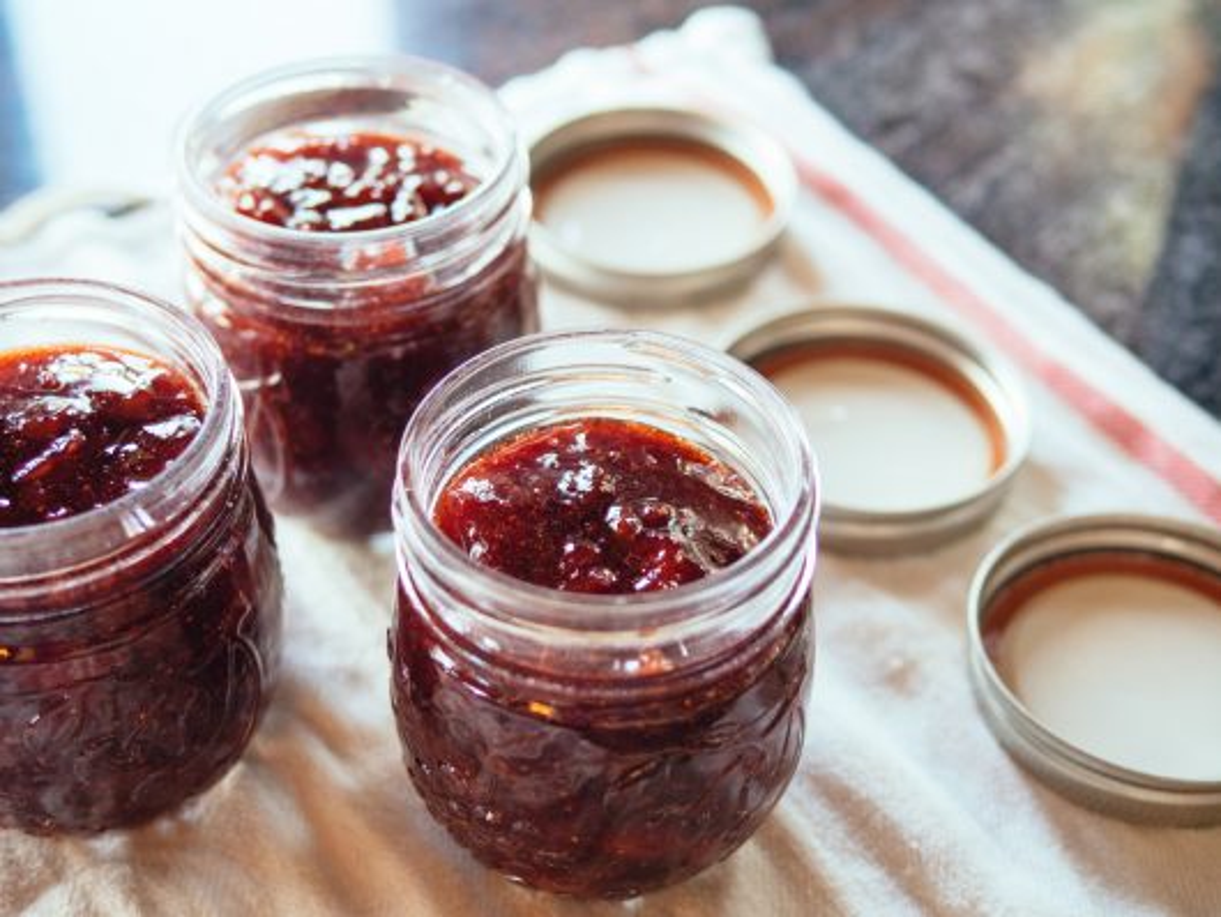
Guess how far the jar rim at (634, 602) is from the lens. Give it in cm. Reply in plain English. I'd say 41 centimetres.
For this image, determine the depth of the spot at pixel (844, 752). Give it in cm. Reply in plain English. Its depth is about 50 centimetres.
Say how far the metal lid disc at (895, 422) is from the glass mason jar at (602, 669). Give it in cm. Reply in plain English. About 16 centimetres, straight-line.
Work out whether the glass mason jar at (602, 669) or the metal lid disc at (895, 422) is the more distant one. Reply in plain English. I think the metal lid disc.
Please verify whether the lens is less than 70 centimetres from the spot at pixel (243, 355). yes
